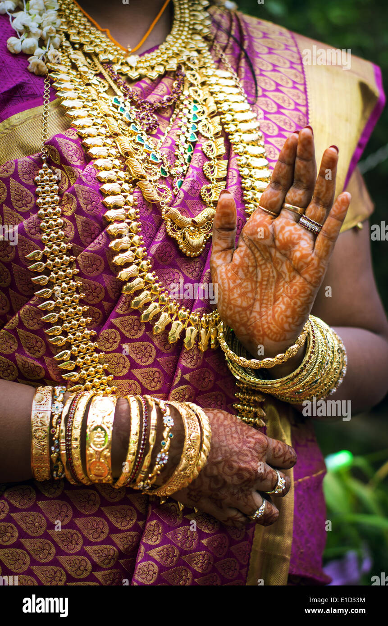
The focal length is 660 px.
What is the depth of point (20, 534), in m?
0.494
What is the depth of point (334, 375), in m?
0.539
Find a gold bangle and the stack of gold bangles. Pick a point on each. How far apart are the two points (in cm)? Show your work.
Gold bangle: pixel (41, 433), depth ≈ 46.8 cm
Stack of gold bangles: pixel (99, 431), depth ≈ 46.8 cm
Gap in the image plane ≈ 4.1 cm
Depth gap = 46.8 - 46.8 = 0.0 cm
Straight-line distance = √(gap in the image plane² + depth gap²) = √(4.1² + 0.0²) = 4.1 cm
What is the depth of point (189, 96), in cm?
57.2
